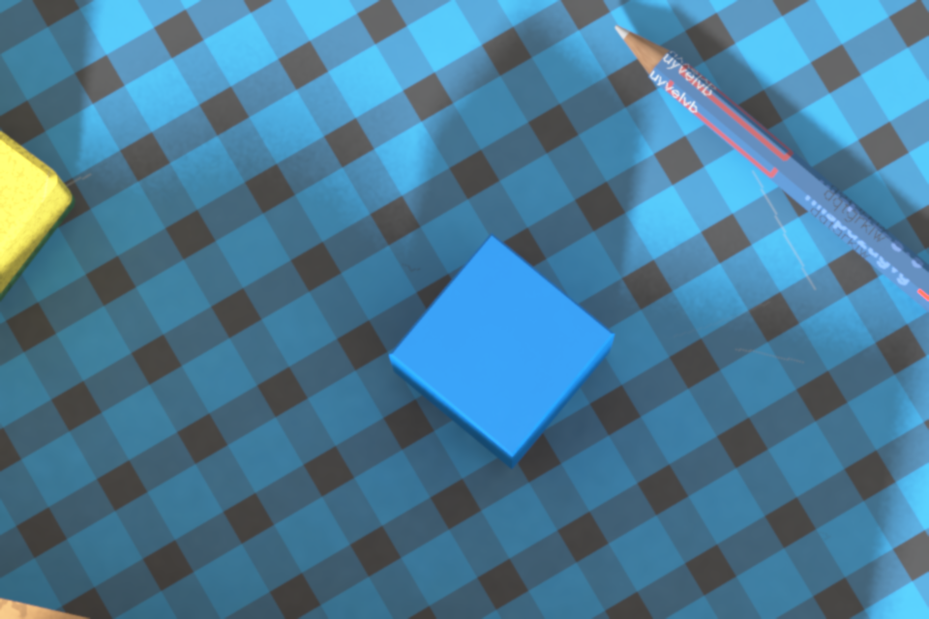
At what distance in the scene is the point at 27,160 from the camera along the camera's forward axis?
846mm

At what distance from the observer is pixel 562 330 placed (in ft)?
2.75

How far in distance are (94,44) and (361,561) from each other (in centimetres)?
15.4

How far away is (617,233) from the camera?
88.1 centimetres

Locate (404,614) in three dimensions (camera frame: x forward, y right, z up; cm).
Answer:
(86.9, -1.6, -7.9)

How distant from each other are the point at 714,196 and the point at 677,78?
0.107 feet

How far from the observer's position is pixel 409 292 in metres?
0.88

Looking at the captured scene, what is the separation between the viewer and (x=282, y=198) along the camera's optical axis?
2.897ft

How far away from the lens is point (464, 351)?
0.84 m

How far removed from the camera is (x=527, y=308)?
2.751 ft

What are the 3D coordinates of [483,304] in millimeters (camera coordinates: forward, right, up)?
(839, 5, 1)

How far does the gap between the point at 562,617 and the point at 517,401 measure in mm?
66

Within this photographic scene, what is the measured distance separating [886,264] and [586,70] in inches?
3.69

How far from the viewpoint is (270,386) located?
87.7 centimetres

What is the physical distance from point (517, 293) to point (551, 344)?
0.050ft

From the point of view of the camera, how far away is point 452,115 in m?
0.89

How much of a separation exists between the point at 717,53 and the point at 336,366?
0.13m

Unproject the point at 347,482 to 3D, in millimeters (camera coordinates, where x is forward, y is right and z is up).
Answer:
(873, -30, -45)
